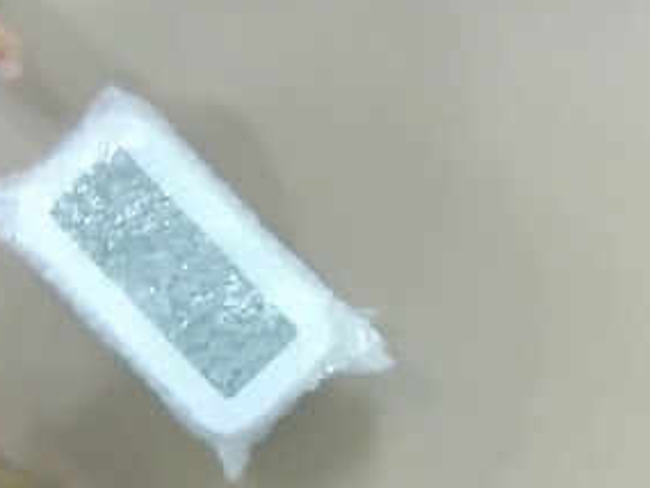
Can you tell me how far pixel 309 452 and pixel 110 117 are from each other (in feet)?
0.585

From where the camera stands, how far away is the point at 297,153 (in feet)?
1.303

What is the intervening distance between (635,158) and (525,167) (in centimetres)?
6.2

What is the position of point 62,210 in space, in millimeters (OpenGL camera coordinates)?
(-106, 15, -328)

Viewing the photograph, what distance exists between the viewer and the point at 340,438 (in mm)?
384

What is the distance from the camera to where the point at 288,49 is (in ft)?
1.320

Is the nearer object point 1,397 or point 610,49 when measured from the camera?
point 1,397

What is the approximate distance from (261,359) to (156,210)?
74mm

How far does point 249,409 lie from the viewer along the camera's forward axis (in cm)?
32.9

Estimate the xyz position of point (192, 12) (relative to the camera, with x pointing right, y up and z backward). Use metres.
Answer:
(-0.063, 0.116, -0.400)

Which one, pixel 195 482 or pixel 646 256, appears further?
pixel 646 256

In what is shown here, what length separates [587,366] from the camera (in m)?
0.399

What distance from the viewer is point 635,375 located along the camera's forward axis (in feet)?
1.316

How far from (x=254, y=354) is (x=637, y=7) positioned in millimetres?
281

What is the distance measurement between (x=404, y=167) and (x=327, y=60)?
2.54 inches

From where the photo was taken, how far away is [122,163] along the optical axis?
33.2cm

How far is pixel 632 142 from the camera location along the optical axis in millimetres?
414

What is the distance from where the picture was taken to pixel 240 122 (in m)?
0.396

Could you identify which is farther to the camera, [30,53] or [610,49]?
[610,49]

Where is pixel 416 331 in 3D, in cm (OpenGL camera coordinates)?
(4.4, -4.1, -39.3)

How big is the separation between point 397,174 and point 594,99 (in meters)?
0.114
